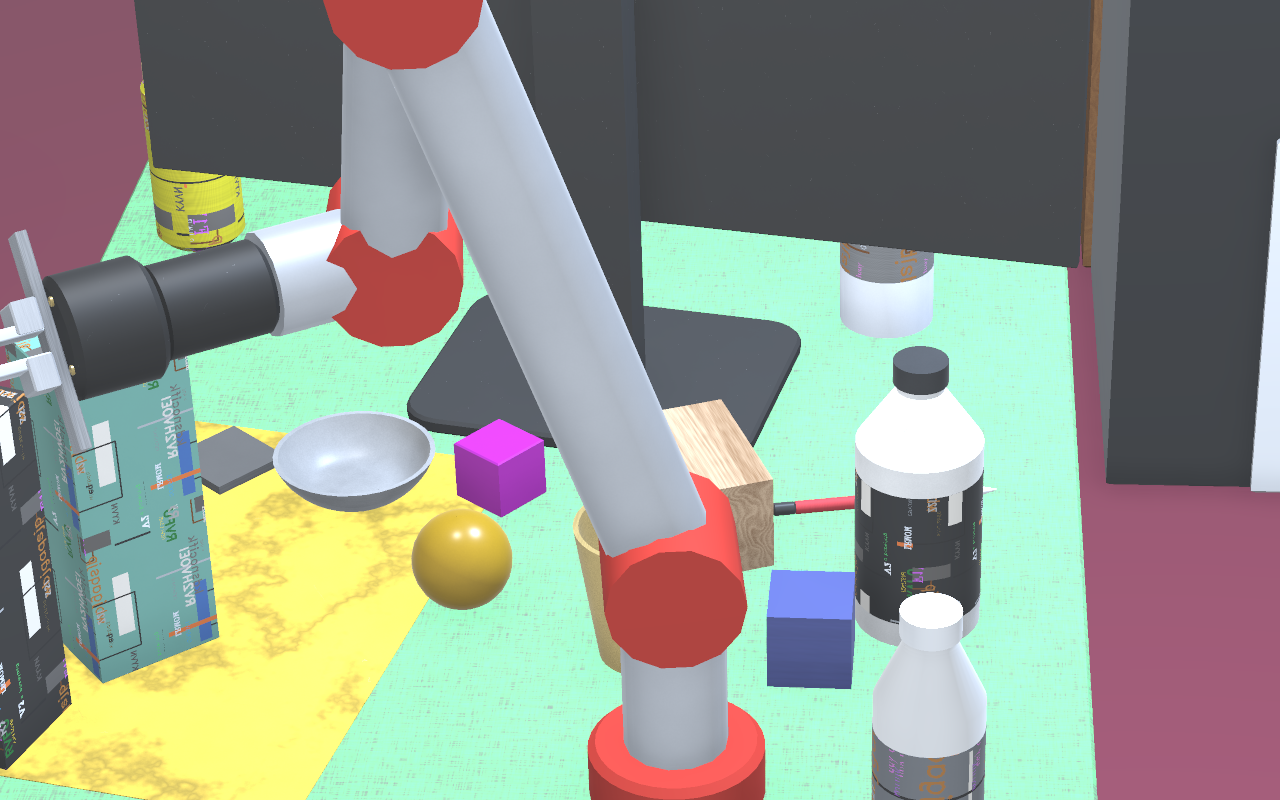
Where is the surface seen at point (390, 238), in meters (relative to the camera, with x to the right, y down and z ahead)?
(-0.120, -0.078, 1.593)

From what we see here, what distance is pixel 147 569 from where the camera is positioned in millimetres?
1790

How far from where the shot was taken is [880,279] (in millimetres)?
2087

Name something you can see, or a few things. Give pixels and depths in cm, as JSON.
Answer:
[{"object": "monitor", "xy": [686, 148], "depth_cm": 196.6}, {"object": "bowl", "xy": [354, 459], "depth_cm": 198.9}]

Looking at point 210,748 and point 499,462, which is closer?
point 210,748

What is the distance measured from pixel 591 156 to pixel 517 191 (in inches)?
18.21

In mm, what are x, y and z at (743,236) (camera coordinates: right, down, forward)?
(70, -111, 2234)

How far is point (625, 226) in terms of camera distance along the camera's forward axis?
6.476 feet

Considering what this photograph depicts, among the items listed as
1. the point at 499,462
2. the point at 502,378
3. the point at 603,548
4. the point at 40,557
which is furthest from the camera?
the point at 502,378

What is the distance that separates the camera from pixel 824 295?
2160mm

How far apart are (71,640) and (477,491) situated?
10.28 inches

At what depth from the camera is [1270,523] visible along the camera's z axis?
130.79 inches

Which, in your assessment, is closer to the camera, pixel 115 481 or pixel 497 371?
pixel 115 481

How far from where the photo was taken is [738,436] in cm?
189.9

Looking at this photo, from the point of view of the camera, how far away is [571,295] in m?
1.528

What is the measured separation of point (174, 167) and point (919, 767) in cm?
73.6

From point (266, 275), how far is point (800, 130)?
45.0 cm

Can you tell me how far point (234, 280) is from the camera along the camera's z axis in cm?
158.9
